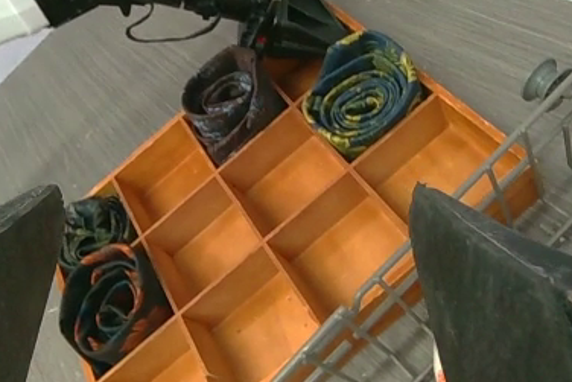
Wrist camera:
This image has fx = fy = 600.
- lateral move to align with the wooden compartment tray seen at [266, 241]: right 20 millimeters
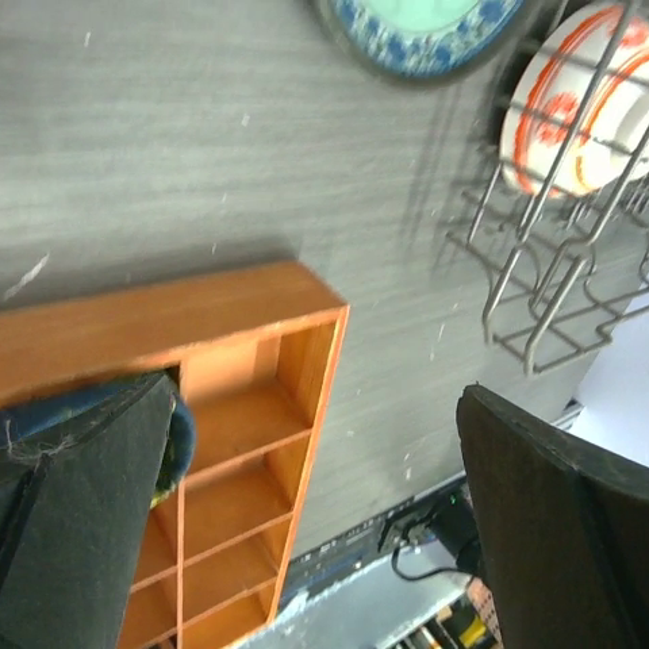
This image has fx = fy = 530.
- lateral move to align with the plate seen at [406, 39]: right 41 millimeters
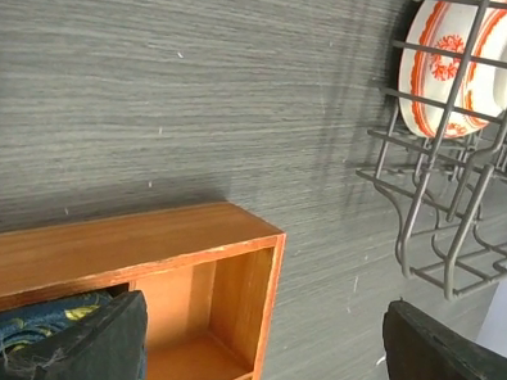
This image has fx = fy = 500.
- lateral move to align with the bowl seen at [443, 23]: right 109 millimeters
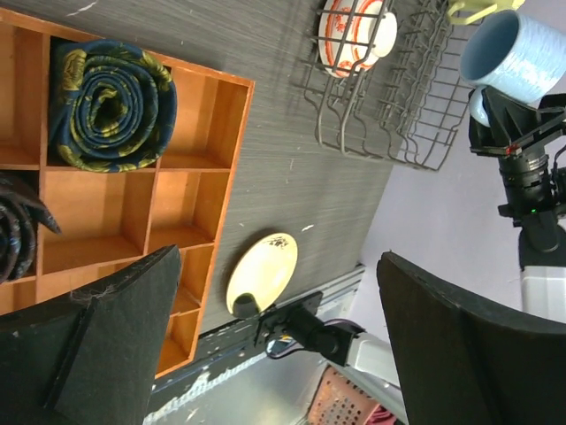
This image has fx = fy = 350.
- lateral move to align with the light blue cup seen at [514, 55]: right 274 millimeters
